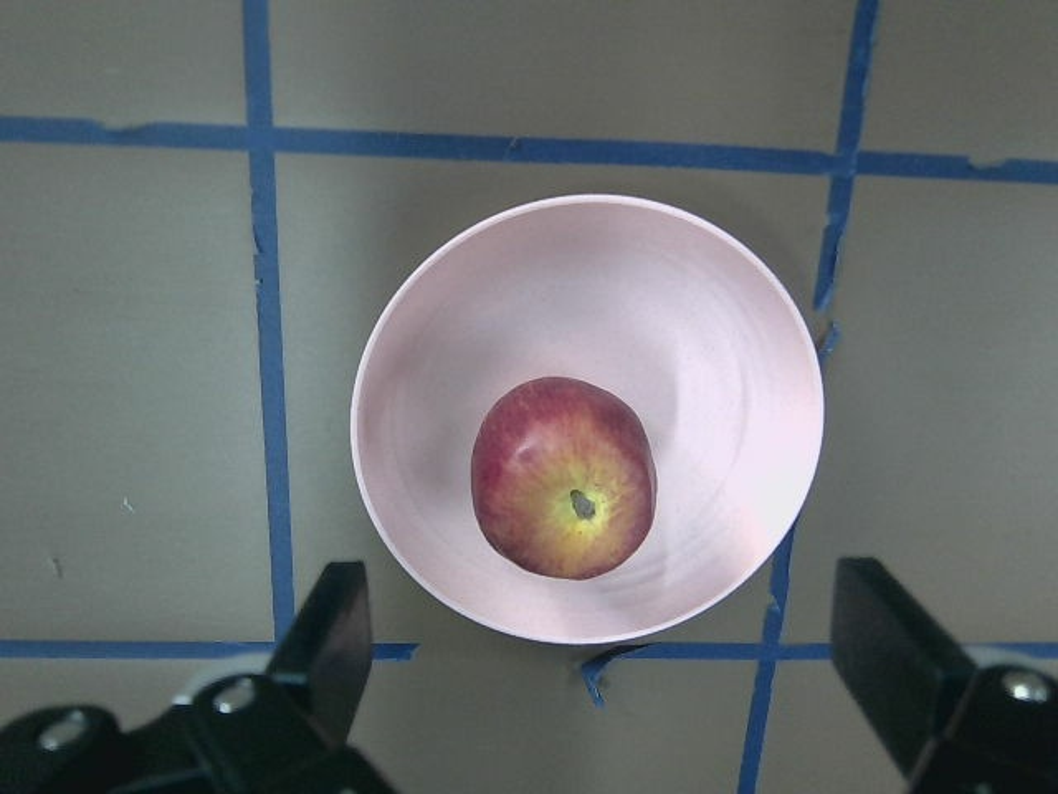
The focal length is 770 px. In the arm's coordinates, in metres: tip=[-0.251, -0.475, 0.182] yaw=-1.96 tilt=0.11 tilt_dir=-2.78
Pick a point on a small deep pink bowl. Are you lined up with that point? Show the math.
Small deep pink bowl: at (622, 293)
Where the gripper would land: (553, 395)
Offset right in the picture ≈ 0.033 m
Offset up in the picture ≈ 0.031 m
Picture right, in the arm's axes = (cos(yaw), sin(yaw)) = (cos(-1.96), sin(-1.96)) = (-0.379, -0.925)
Picture up, in the arm's axes = (-sin(yaw), cos(yaw)) = (0.925, -0.379)
Move = offset right * picture right + offset up * picture up = 0.033 * (-0.379, -0.925) + 0.031 * (0.925, -0.379) = (0.016, -0.042) m
New position = tip + move = (-0.251, -0.475) + (0.016, -0.042) = (-0.235, -0.517) m
Distance to move = sqrt(0.016^2 + (-0.042)^2) = 0.045 m
Lined up (within 0.02 m)? 0.045 >= 0.02, so no
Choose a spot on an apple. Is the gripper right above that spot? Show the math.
Apple: at (564, 480)
Where the gripper would land: (553, 395)
Offset right in the picture ≈ 0.003 m
Offset up in the picture ≈ -0.025 m
Picture right, in the arm's axes = (cos(yaw), sin(yaw)) = (cos(-1.96), sin(-1.96)) = (-0.379, -0.925)
Picture up, in the arm's axes = (-sin(yaw), cos(yaw)) = (0.925, -0.379)
Move = offset right * picture right + offset up * picture up = 0.003 * (-0.379, -0.925) + (-0.025) * (0.925, -0.379) = (-0.024, 0.007) m
New position = tip + move = (-0.251, -0.475) + (-0.024, 0.007) = (-0.275, -0.468) m
Distance to move = sqrt((-0.024)^2 + 0.007^2) = 0.025 m
Lined up (within 0.02 m)? 0.025 >= 0.02, so no
